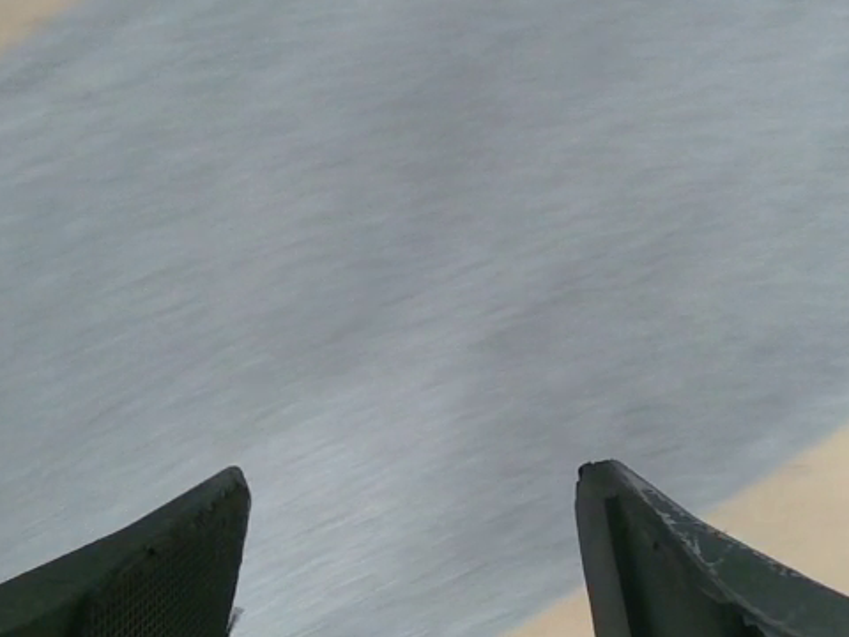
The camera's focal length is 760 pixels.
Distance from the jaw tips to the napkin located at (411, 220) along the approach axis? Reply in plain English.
The napkin located at (411, 220) is 11.8 centimetres ahead.

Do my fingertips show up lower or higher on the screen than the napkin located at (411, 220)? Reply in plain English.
In the 2D image, the fingertips appear lower than the napkin located at (411, 220).

